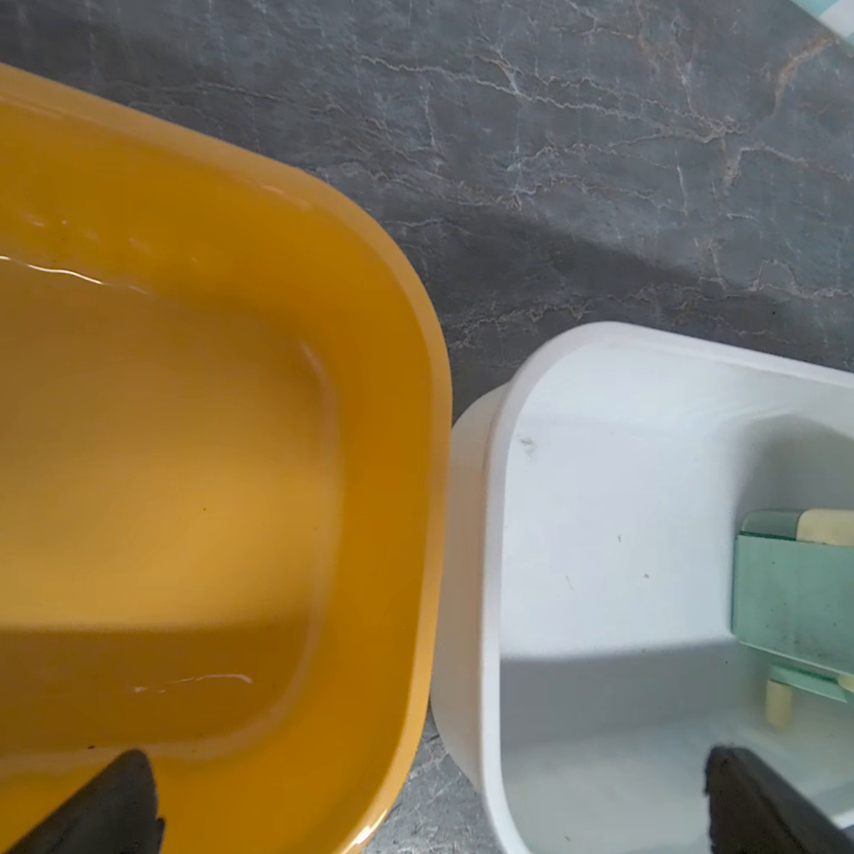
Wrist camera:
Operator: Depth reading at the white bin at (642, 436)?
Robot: 25.8cm
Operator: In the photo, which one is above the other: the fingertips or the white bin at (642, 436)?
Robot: the white bin at (642, 436)
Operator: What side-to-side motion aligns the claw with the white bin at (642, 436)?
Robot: right 10.1cm
